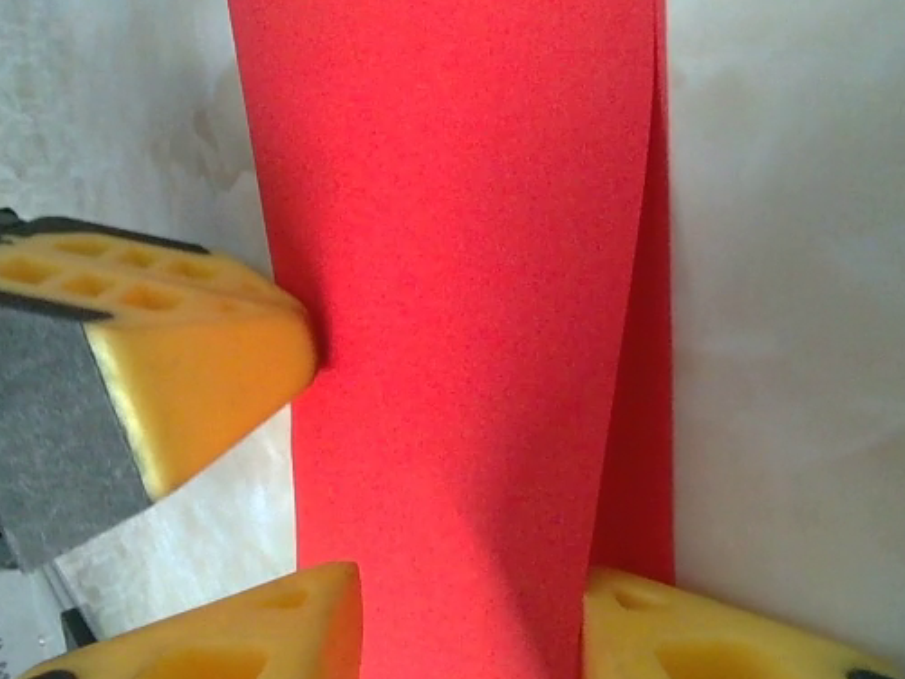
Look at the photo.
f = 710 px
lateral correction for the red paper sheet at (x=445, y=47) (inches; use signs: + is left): 0.1
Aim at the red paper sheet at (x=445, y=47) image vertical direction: up
